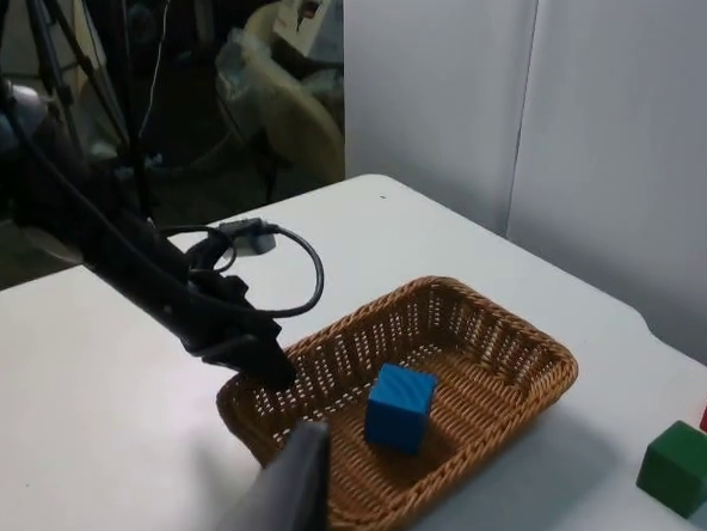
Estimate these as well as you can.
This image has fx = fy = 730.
the surface at (269,217) z distance from camera (m): 1.04
range the blue cube at (399,407) to the green cube at (680,465) (m): 0.23
lens-to-green cube at (680,465) distance (m): 0.59
the surface at (413,327) → the surface at (629,58) length (m): 0.38
